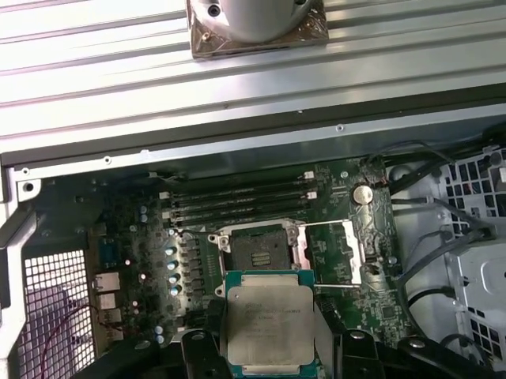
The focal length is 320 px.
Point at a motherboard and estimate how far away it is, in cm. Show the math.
Location: (319, 217)
Edges: (99, 252), (398, 252)
Apparent size = 398 - 99 = 299 px
True size: about 30.6 cm
Depth = focal length * true size / apparent size = 320 * 30.6 / 299 = 32.7 cm
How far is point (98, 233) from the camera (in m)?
0.305
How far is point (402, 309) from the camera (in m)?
0.313
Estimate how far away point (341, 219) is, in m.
0.326
